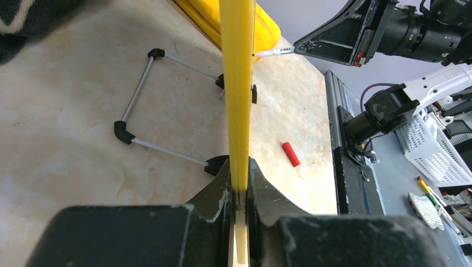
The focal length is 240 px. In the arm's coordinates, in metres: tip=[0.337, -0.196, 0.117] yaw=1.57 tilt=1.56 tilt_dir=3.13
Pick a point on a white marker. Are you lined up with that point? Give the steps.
White marker: at (279, 51)
Where the gripper would land if lowered straight down: (175, 219)
Offset right in the picture ≈ 0.085 m
Offset up in the picture ≈ 0.236 m
Picture right, in the arm's axes = (cos(yaw), sin(yaw)) = (cos(1.57), sin(1.57)) = (0.001, 1.000)
Picture up, in the arm's axes = (-sin(yaw), cos(yaw)) = (-1.000, 0.001)
Move = offset right × picture right + offset up × picture up = 0.085 × (0.001, 1.000) + 0.236 × (-1.000, 0.001) = (-0.236, 0.085) m
Target = tip + move = (0.337, -0.196) + (-0.236, 0.085) = (0.101, -0.111) m
Distance to move = √((-0.236)² + 0.085²) = 0.251 m
Lined up (within 0.02 m)? 0.251 ≥ 0.02, so no
